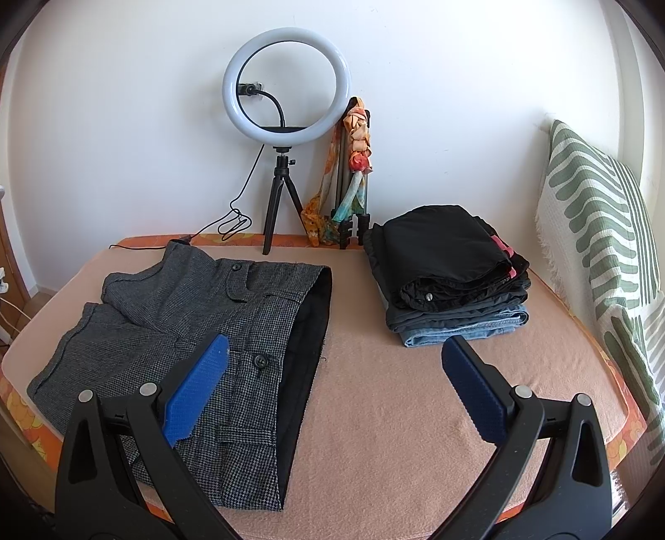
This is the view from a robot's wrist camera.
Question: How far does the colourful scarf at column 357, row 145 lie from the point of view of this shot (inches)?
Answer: Somewhere near 16.9 inches.

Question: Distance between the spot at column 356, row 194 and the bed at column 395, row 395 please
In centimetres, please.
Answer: Somewhere around 37.7 centimetres.

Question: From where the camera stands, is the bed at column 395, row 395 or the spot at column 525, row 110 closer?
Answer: The bed at column 395, row 395 is closer to the camera.

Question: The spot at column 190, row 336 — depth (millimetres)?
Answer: Roughly 288 millimetres from the viewpoint.

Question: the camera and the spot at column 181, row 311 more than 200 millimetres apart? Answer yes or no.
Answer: Yes.

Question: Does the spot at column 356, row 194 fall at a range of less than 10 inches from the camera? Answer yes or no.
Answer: No.

